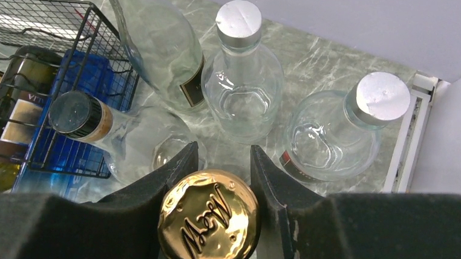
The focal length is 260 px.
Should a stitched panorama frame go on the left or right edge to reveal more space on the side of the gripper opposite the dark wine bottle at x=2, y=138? Right
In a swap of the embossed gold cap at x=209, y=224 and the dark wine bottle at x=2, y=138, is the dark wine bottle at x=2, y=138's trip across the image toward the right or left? Right
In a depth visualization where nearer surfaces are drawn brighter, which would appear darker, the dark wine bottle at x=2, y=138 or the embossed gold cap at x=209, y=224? The dark wine bottle
